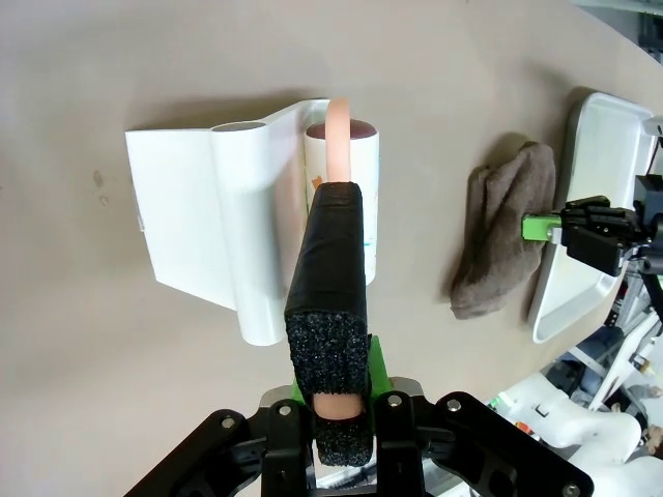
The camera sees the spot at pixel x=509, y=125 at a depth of 0.316 meters.
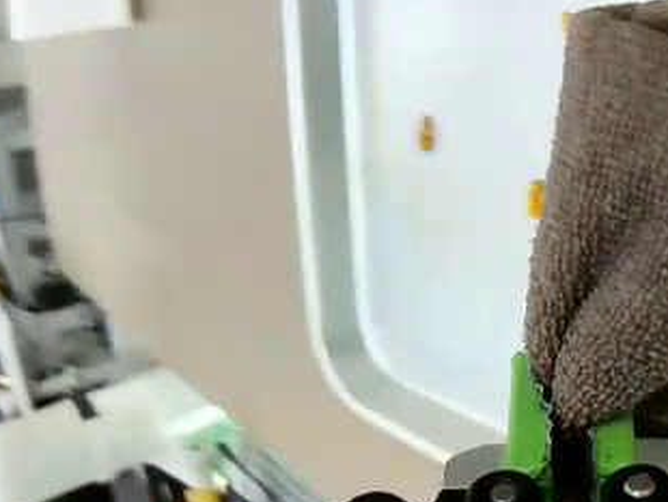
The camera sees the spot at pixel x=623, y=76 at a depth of 0.115 meters.
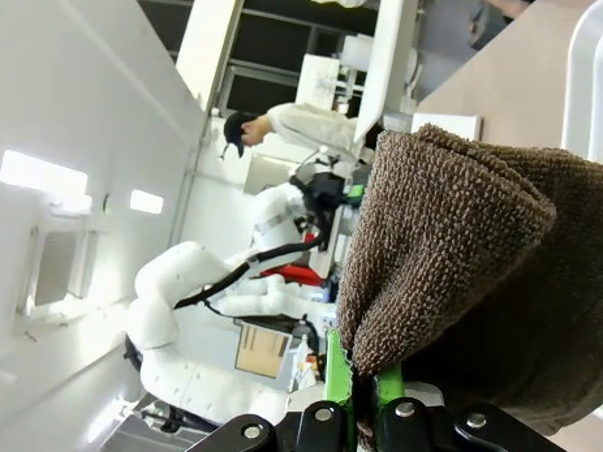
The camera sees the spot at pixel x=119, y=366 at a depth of 4.605 meters.
